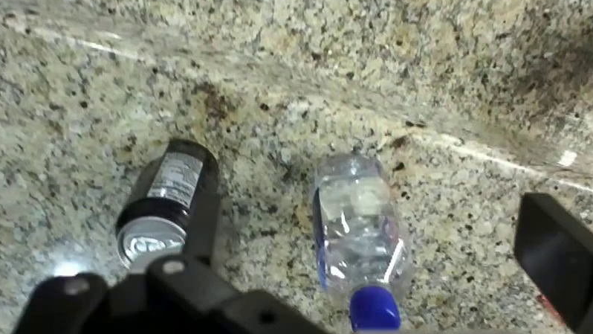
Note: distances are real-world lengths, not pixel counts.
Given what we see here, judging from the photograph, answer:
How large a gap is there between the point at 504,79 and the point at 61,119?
1.436ft

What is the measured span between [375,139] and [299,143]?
0.216ft

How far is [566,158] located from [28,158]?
0.52 m

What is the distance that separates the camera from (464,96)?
0.58 metres

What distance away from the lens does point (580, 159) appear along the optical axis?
0.58 m

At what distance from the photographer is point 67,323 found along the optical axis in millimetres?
95

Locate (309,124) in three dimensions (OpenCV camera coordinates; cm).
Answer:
(1.1, -3.7, 47.1)

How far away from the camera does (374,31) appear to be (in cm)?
55.1

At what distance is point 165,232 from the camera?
0.38 meters

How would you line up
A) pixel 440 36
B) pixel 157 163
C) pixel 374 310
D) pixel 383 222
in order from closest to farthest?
pixel 374 310 < pixel 383 222 < pixel 157 163 < pixel 440 36

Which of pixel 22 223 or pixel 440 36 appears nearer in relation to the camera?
pixel 22 223

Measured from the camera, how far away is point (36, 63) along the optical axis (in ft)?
1.45

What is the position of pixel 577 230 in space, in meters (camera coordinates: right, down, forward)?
(0.069, 0.016, 0.138)

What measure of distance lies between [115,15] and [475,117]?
1.280 ft

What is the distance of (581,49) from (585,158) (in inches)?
4.50

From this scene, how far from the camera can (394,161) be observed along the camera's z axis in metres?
0.49

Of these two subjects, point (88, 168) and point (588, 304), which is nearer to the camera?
point (588, 304)

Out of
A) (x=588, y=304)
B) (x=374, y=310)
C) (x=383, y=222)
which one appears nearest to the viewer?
(x=588, y=304)

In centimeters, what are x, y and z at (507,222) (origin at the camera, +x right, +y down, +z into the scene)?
(19.5, 5.2, 51.6)

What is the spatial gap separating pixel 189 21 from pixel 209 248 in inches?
17.95

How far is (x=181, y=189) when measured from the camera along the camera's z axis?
0.40 metres

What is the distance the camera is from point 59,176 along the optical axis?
0.49 metres

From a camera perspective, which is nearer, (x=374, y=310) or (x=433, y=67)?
(x=374, y=310)
